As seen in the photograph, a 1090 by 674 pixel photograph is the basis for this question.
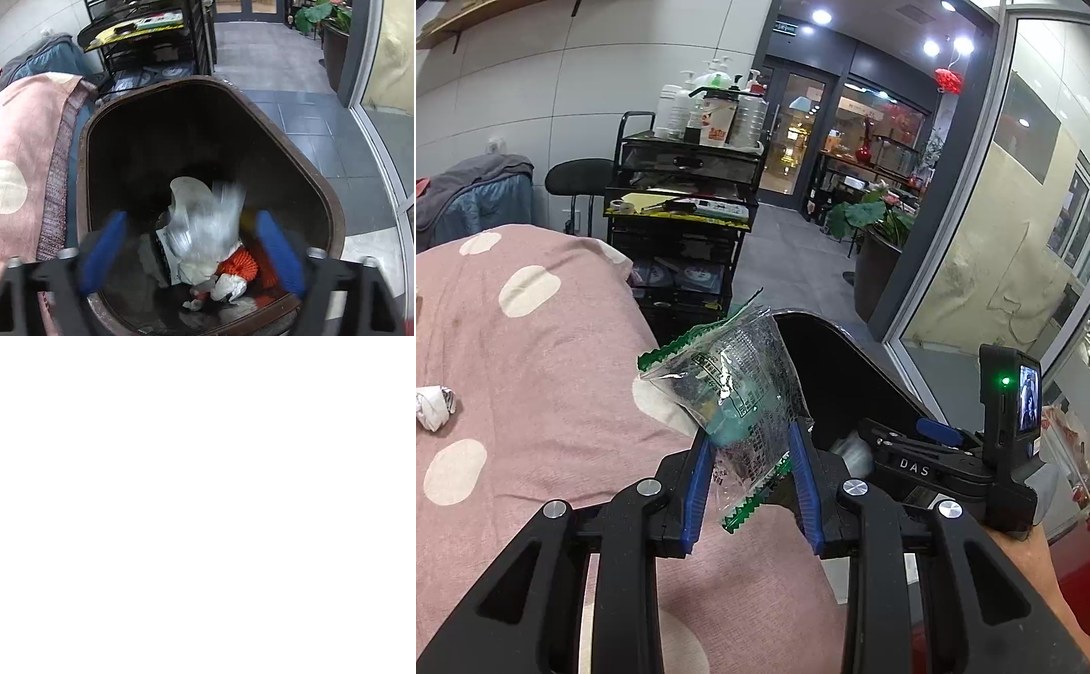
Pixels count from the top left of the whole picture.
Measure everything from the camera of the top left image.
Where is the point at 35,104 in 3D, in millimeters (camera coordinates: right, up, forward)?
(-270, 98, 229)

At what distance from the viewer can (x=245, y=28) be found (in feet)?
9.525

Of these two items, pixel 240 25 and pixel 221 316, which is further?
pixel 240 25

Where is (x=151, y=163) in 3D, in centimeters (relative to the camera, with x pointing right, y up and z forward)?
(-10.1, 0.8, 36.2)

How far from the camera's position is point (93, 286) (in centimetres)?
6.2

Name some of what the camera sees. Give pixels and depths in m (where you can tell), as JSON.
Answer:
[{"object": "blurred clear crumpled plastic bag", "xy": [212, 224]}, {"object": "dark brown plastic trash bin", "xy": [286, 142], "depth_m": 0.191}]

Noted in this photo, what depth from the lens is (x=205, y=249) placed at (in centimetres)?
36.9

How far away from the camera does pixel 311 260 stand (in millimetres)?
70

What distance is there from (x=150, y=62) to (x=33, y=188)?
631mm

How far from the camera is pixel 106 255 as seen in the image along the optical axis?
0.081 m

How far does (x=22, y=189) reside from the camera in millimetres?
156

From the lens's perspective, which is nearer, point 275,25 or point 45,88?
point 45,88

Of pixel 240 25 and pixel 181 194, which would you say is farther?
pixel 240 25

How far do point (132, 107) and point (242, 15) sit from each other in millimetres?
4150

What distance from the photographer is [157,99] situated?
0.926 feet

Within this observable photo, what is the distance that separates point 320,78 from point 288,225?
205.6 cm

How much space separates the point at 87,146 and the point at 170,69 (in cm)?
54.5

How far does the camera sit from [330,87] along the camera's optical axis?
5.169ft
